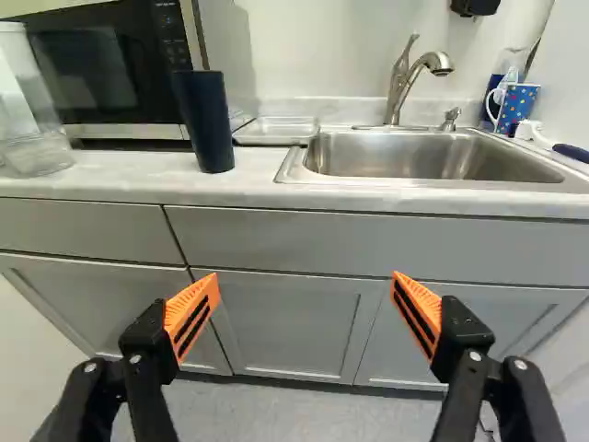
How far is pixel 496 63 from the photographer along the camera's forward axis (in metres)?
0.724

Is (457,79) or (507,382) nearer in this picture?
(507,382)

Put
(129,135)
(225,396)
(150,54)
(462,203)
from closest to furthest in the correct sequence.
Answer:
(462,203) → (150,54) → (129,135) → (225,396)

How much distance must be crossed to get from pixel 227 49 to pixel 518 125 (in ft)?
2.860

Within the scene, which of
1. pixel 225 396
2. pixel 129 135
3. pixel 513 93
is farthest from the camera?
pixel 225 396

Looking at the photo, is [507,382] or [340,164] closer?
[507,382]

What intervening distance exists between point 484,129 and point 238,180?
880 millimetres

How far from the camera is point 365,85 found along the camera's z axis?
0.797m

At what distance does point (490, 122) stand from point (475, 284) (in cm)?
63.9

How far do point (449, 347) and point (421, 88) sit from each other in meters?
0.957

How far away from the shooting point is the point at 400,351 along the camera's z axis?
64.1 centimetres

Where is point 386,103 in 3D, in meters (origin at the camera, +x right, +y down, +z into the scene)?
(0.305, -0.465, 0.803)

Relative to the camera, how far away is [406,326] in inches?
22.58

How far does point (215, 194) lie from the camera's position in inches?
15.49

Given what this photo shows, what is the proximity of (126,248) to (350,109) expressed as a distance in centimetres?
82.8

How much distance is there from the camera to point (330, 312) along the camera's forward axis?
1.860 ft

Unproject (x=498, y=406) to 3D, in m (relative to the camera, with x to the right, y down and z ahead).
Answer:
(0.094, 0.085, 0.102)

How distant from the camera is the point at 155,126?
522 mm

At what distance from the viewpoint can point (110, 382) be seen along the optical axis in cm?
10.1

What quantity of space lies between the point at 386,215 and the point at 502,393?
1.021ft

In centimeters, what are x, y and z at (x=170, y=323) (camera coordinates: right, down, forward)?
(-7.4, 5.2, 12.2)

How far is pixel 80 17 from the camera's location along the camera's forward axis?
405 millimetres

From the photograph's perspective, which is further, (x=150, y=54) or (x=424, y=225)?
(x=150, y=54)
